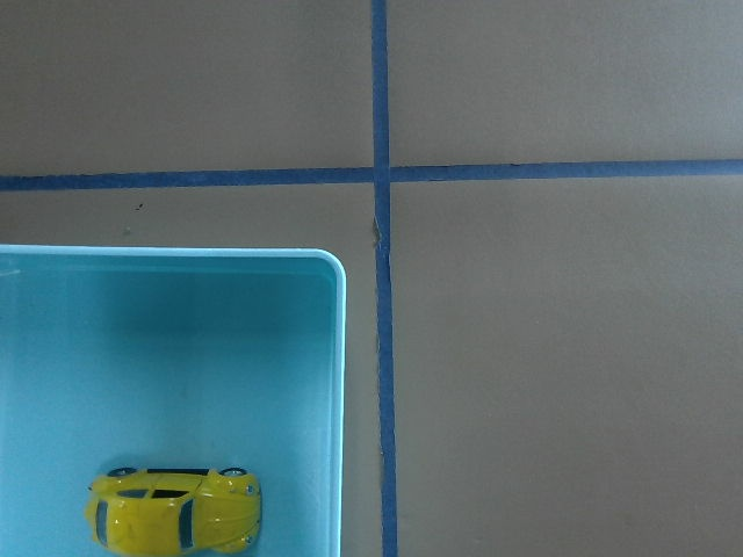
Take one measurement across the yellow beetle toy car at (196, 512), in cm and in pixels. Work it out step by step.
Real size ≈ 10.5 cm
Endpoints: (85, 512), (260, 512)
Apparent size = 260 - 85 = 175 px
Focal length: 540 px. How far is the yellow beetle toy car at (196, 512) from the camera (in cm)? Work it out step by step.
Depth = focal length · real size / apparent size = 540 · 10.5 / 175 = 32.4 cm
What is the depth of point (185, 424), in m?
0.353
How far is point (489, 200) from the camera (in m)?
0.357
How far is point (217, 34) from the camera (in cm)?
35.7
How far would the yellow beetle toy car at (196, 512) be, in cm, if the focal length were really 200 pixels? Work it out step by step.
Depth = focal length · real size / apparent size = 200 · 10.5 / 175 = 12.0 cm
